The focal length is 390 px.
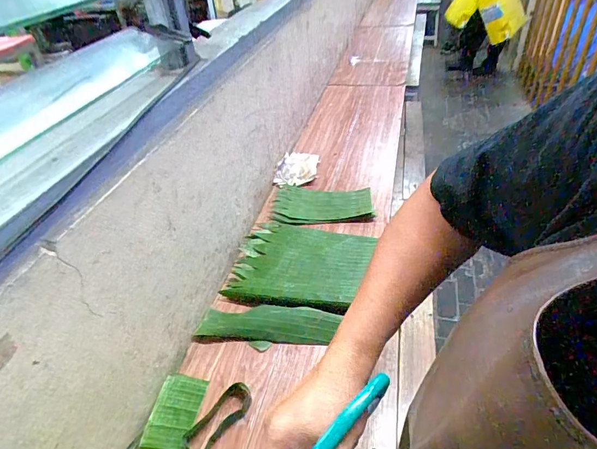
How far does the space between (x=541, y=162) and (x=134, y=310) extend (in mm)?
498

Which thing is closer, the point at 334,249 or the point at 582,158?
the point at 582,158

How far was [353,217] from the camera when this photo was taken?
2.954ft

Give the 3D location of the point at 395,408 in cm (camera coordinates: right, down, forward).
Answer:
(21.8, 41.2, 87.0)

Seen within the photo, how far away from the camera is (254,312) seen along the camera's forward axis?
70.2cm

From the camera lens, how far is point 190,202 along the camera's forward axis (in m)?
0.632

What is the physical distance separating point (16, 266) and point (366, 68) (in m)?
1.583

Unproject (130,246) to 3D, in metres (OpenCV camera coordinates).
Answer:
(-0.221, 0.029, 0.510)

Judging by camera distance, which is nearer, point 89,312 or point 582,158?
point 582,158

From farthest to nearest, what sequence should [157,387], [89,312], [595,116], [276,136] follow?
[276,136] > [157,387] > [89,312] > [595,116]

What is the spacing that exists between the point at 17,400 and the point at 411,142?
207.2 cm

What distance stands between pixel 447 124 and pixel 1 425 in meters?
2.748

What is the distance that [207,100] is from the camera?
0.652 metres

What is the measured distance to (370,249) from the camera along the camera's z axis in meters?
0.796

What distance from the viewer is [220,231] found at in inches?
29.65

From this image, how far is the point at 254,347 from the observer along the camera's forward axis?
2.199 ft

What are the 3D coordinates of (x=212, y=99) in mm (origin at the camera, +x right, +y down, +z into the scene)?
(-149, -216, 667)

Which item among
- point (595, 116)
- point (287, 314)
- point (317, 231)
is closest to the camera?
point (595, 116)

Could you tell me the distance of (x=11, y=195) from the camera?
0.385m

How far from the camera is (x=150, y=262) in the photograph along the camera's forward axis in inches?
21.83

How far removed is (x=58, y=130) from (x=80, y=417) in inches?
13.61

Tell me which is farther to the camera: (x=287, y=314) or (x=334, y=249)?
(x=334, y=249)

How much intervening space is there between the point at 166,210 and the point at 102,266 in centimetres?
13.8
